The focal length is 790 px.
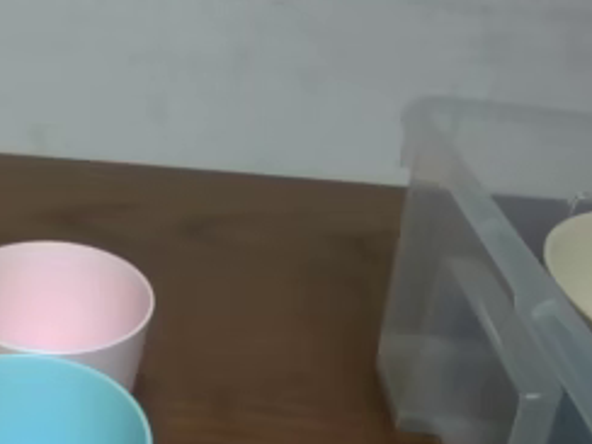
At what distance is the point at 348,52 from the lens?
0.595 meters

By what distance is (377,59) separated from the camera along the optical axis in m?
0.602

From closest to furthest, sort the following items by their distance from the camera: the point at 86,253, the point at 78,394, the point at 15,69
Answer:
the point at 78,394 → the point at 86,253 → the point at 15,69

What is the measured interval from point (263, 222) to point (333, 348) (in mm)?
146

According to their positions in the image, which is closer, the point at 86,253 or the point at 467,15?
the point at 86,253

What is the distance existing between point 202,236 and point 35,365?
282mm

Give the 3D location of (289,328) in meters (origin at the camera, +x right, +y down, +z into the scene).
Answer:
(-0.005, 0.060, 0.445)

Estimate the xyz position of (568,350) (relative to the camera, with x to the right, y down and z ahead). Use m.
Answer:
(0.073, 0.036, 0.232)

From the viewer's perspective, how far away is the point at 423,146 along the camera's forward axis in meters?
0.352

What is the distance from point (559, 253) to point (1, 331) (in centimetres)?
24.8

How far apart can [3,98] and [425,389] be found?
375 mm

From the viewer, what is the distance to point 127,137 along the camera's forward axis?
1.957 feet

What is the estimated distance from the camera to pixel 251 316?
0.450 m

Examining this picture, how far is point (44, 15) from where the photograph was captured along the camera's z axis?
54.6 centimetres

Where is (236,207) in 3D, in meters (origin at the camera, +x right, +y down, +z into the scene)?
(-0.044, -0.010, 0.569)

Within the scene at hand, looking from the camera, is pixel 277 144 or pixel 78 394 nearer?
pixel 78 394

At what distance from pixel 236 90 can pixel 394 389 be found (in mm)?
280

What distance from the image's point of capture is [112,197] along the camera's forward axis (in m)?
0.552

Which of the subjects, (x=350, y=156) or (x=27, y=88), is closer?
(x=27, y=88)

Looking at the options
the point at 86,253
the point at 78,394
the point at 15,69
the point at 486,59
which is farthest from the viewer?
the point at 486,59

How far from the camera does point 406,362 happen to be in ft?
1.276

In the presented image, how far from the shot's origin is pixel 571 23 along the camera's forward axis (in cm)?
61.4

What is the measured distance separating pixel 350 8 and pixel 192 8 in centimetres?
11.0
